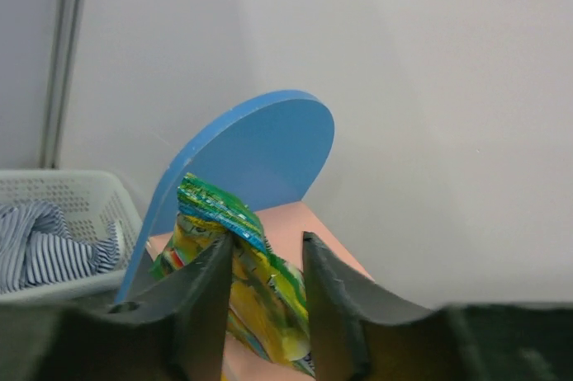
[INFO] lateral correction for the bag at column 201, row 220: left
